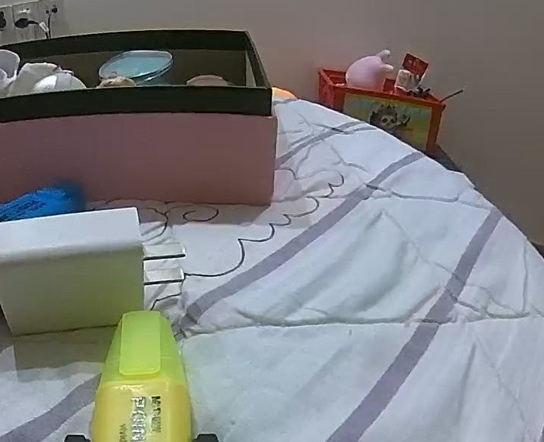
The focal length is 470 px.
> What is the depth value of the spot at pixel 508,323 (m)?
0.168 metres
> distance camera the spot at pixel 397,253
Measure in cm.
19.8 centimetres
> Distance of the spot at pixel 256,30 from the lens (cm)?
127.0 centimetres
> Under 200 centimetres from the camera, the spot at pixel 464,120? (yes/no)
yes
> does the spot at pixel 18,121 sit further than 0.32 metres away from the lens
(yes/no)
no
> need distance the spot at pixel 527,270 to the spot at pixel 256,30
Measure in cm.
121.1 centimetres
